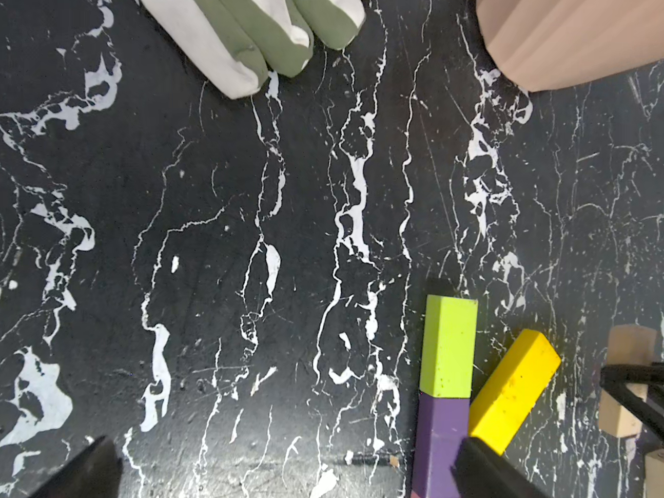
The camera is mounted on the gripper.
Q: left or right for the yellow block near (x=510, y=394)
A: right
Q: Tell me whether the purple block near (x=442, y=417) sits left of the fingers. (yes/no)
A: no
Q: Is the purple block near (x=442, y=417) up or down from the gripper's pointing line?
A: down
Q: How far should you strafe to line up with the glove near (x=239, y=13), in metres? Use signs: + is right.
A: -0.030
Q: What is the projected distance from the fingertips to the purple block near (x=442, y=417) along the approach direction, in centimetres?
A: 9.2
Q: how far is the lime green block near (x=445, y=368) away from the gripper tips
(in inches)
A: 6.3
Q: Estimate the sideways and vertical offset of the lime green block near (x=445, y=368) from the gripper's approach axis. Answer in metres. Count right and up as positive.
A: [0.097, -0.068]
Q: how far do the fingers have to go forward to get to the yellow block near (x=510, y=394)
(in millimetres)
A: 111
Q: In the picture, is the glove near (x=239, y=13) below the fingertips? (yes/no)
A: no
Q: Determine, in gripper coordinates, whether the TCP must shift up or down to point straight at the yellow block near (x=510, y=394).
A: down
